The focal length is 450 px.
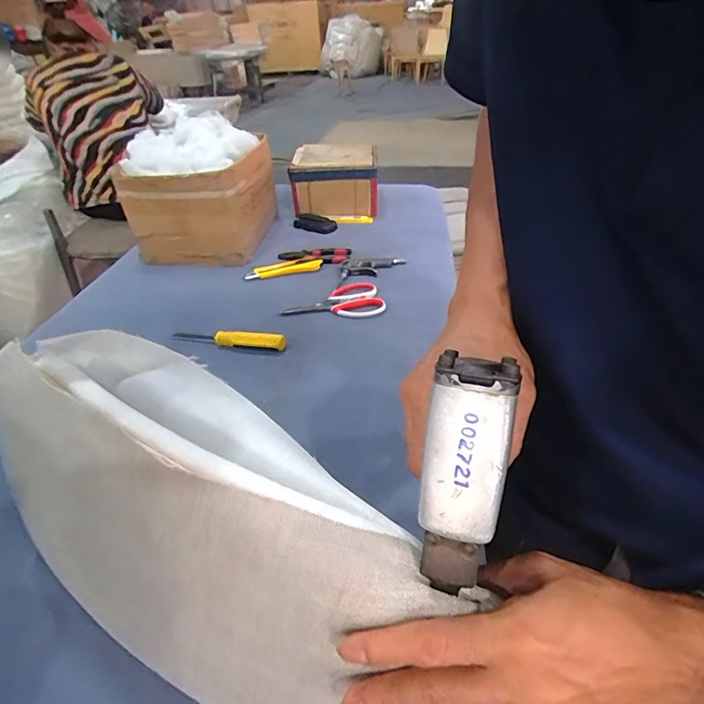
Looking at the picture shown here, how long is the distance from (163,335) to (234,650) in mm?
590

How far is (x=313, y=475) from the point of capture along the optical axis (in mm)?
303

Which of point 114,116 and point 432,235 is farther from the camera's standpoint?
point 114,116

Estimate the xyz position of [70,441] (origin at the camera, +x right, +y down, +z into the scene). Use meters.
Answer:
(-0.188, 0.060, 0.297)

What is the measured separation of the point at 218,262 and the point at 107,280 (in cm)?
22.5

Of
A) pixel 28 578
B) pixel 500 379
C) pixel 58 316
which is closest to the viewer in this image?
pixel 500 379

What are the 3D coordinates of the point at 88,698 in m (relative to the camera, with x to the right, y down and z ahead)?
(-0.213, 0.279, 0.359)

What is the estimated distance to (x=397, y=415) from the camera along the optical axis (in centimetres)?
59.9

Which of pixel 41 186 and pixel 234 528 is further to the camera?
pixel 41 186

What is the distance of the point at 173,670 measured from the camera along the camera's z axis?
13.30 inches

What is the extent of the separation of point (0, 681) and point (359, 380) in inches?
18.95

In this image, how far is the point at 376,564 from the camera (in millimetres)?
246

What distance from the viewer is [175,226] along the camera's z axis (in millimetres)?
897

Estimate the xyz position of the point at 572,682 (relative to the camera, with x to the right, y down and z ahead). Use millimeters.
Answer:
(106, 158, 213)

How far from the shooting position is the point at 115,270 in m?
0.946

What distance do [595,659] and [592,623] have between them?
0.050ft

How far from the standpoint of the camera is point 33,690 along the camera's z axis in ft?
1.205

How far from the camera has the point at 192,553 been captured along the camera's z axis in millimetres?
273

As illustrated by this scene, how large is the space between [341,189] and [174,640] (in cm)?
97.9

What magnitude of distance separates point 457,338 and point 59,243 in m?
2.029

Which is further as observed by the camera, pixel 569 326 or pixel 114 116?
pixel 114 116

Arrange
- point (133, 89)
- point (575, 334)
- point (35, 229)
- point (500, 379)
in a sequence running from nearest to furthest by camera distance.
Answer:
point (500, 379) < point (575, 334) < point (133, 89) < point (35, 229)

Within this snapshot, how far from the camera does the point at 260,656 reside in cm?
28.1
